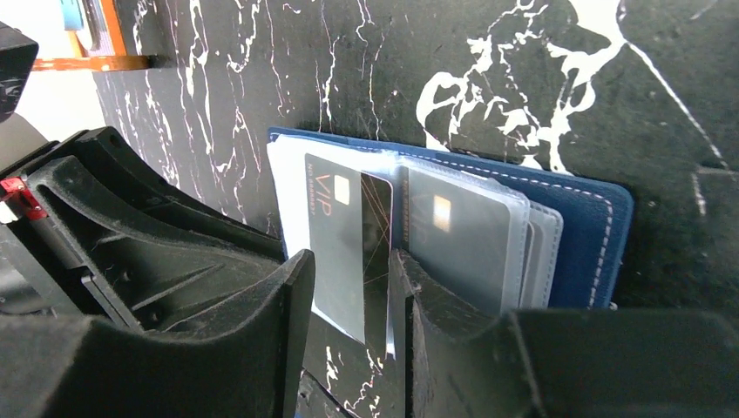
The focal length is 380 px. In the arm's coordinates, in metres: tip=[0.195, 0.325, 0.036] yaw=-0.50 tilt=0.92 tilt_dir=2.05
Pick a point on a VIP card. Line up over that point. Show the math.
VIP card: pixel (349, 235)
Where the gripper would land: (371, 247)
Offset right in the image: about -0.013 m
Offset up in the image: about 0.001 m
Image right, in the arm's axes = (cos(yaw), sin(yaw)) = (cos(-0.50), sin(-0.50)) = (0.878, -0.479)
Image up, in the arm's axes = (-sin(yaw), cos(yaw)) = (0.479, 0.878)
Move = offset right * image right + offset up * image up = -0.013 * (0.878, -0.479) + 0.001 * (0.479, 0.878) = (-0.011, 0.007) m
Target = tip + move = (0.195, 0.325) + (-0.011, 0.007) = (0.184, 0.332) m
Length of the move = sqrt((-0.011)^2 + 0.007^2) = 0.013 m
Lined up to begin with (within 0.02 m)? 0.013 < 0.02, so yes
